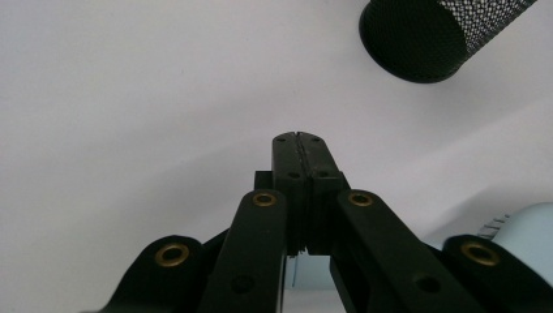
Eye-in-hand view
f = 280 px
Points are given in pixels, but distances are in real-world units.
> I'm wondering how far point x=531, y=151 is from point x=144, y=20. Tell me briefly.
Roughly 279 mm in a straight line.
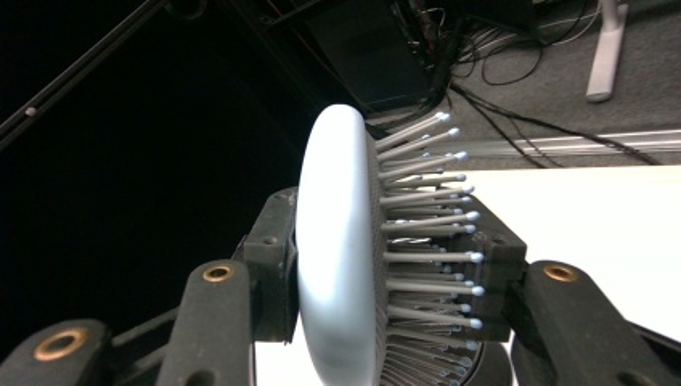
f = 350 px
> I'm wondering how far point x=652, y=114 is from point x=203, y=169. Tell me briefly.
Roughly 1456 mm in a straight line.
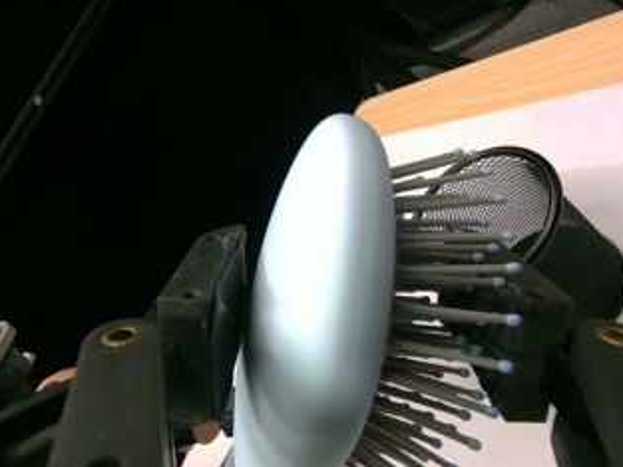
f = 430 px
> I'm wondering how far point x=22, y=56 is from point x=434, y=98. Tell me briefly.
Roughly 921 mm in a straight line.
